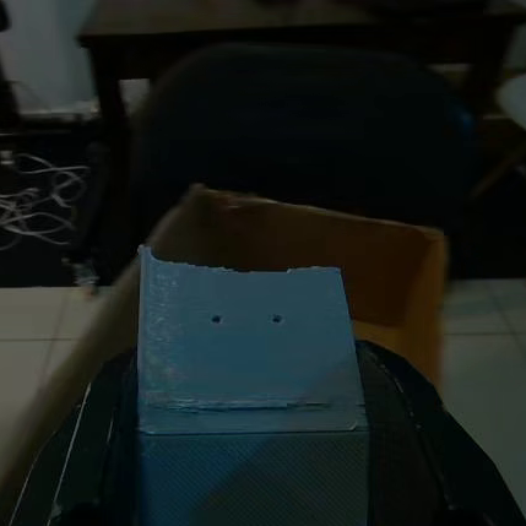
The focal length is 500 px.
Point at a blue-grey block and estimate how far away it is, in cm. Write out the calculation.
Location: (253, 434)
Edges: (140, 418), (364, 418)
Span in the image = 364 - 140 = 224 px
Real span: about 3.8 cm
Distance = focal length * real span / span in the image = 500 * 3.8 / 224 = 8.5 cm
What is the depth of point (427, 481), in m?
0.07
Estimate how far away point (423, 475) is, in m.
0.07
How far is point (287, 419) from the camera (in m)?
0.09
